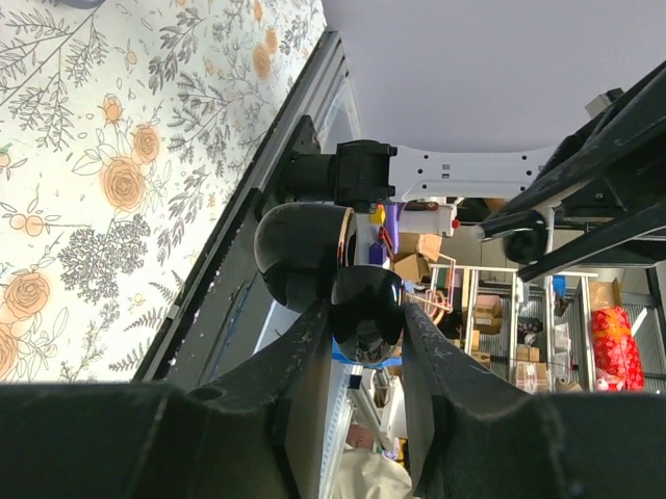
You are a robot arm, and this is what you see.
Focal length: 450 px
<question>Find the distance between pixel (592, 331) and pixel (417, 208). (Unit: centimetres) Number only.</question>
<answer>333.8</answer>
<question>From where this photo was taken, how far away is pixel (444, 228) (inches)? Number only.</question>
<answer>45.8</answer>
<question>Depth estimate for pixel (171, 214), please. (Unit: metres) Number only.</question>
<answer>0.409</answer>
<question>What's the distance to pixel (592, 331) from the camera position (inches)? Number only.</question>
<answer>146.1</answer>
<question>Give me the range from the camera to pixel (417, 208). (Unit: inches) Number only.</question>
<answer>47.4</answer>
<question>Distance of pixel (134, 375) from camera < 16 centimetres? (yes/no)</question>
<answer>No.</answer>
